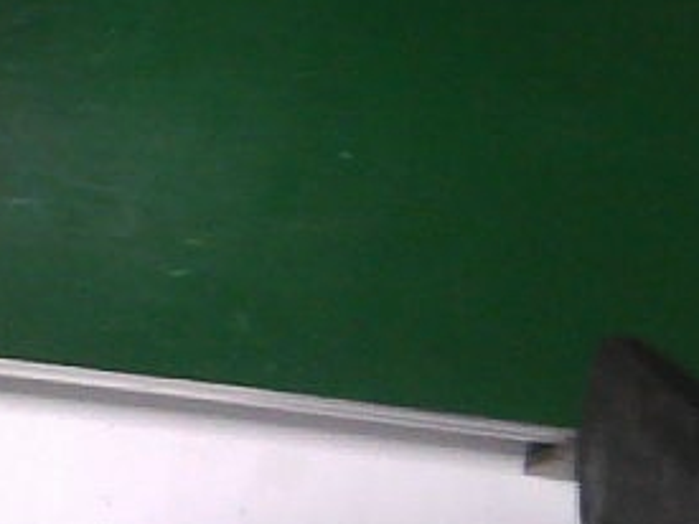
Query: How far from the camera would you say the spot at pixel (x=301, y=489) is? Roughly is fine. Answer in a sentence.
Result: I'd estimate 31 centimeters.
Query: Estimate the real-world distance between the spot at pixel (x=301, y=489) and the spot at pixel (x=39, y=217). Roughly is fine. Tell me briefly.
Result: About 10 centimeters, straight-line.
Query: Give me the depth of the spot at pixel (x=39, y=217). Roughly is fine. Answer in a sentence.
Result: That's 25 centimeters.
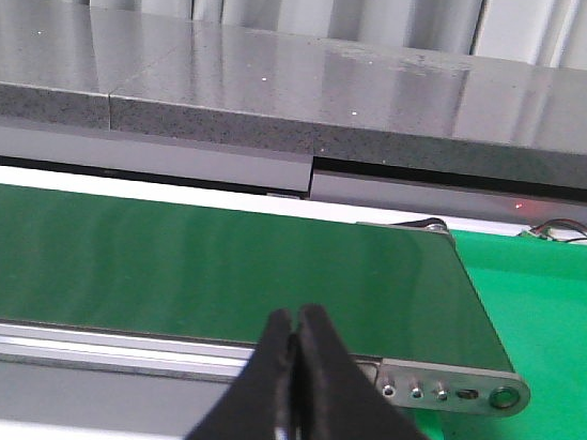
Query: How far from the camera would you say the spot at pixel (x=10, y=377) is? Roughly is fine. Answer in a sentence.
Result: I'd estimate 32 centimeters.
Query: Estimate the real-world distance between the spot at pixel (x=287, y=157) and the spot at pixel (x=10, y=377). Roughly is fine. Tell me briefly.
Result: About 35 centimeters, straight-line.
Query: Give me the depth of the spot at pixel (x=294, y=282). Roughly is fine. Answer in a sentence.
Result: That's 34 centimeters.
